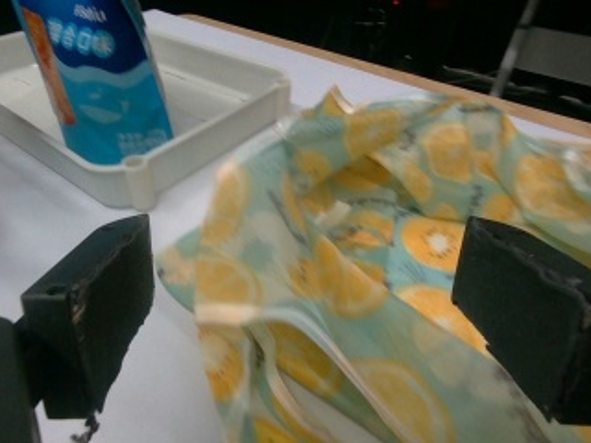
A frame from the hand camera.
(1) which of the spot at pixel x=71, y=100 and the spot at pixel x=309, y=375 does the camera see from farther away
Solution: The spot at pixel x=71, y=100 is the farther one.
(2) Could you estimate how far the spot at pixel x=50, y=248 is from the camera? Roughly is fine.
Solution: I'd say 243 mm.
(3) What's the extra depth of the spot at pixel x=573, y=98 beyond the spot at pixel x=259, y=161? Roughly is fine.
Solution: 1691 mm behind.
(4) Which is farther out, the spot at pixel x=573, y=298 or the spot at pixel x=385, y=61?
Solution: Looks like the spot at pixel x=385, y=61.
